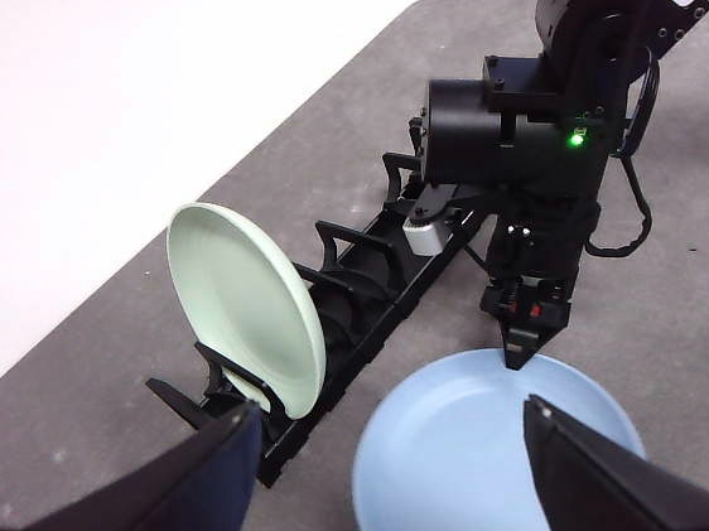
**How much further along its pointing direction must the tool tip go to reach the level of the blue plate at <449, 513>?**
19.6 cm.

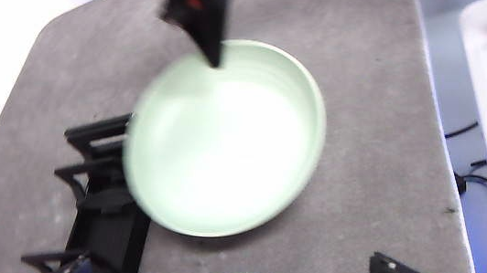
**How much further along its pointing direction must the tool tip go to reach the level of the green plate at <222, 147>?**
33.0 cm.

